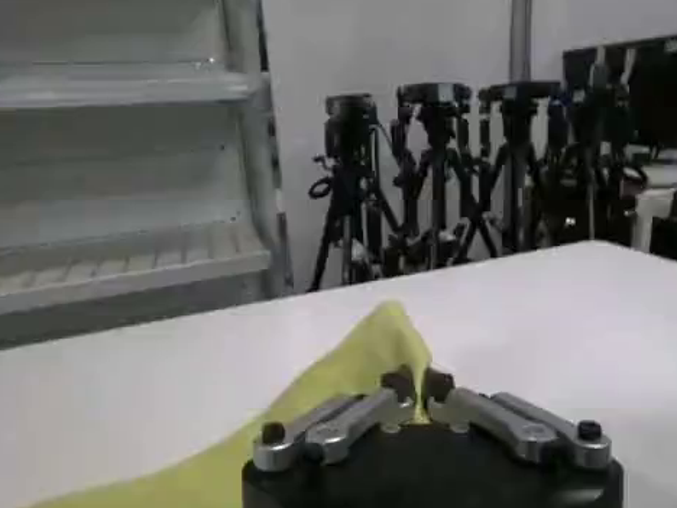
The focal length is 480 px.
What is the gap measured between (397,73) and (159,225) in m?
0.933

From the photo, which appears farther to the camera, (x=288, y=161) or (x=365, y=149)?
(x=288, y=161)

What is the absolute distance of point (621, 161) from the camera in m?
1.341

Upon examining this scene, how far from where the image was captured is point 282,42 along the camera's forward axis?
1.513 meters

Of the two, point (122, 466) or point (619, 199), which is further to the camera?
point (619, 199)

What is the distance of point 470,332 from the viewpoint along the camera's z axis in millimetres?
496

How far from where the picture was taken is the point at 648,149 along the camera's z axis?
1644mm

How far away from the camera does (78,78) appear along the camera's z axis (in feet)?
4.086

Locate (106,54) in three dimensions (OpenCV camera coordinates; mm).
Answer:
(-572, -496, 1256)

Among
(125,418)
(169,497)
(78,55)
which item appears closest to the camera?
(169,497)

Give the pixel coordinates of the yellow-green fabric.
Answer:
(358, 365)

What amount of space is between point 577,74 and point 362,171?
46.97 inches

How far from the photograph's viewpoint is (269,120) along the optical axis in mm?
918

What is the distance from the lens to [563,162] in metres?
1.402

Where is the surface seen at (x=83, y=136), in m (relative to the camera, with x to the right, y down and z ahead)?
(-0.626, -0.289, 1.253)

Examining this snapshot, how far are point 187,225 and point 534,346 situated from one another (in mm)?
1106

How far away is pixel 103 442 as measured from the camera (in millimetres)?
380

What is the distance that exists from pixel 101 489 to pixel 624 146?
1.523 m
